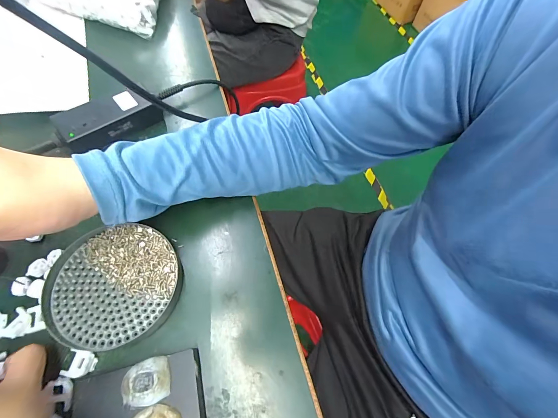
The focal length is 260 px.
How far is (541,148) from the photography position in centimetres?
17.6

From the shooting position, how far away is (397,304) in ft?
1.158

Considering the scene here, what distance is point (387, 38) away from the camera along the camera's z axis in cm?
200.0

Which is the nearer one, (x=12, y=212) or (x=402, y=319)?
(x=12, y=212)

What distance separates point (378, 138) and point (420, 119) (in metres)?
0.041

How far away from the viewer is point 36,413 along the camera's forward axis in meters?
0.172

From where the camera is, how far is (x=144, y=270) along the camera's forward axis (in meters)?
0.255

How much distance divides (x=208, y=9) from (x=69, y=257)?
2.441ft

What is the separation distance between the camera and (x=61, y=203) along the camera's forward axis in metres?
0.183

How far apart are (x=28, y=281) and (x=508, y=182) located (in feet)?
1.395

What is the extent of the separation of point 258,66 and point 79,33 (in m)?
0.468

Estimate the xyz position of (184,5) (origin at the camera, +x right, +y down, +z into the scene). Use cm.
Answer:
(-19.0, -40.9, 53.0)

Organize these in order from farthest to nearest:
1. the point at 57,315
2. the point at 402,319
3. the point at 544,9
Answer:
the point at 402,319 → the point at 57,315 → the point at 544,9

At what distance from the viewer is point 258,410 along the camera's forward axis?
22.7 centimetres

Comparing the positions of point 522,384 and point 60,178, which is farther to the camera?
point 522,384

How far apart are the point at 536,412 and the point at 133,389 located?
0.988 feet

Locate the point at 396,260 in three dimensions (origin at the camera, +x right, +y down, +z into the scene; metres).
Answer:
(0.173, 0.076, 0.389)

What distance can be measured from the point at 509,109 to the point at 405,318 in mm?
262

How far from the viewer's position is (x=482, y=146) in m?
0.213

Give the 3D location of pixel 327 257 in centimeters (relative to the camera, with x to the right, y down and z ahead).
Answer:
(9.0, 8.9, 48.4)

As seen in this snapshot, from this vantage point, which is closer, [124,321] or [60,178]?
[60,178]

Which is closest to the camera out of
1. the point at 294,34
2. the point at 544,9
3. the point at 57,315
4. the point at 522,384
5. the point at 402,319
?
the point at 544,9

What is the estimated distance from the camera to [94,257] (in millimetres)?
259
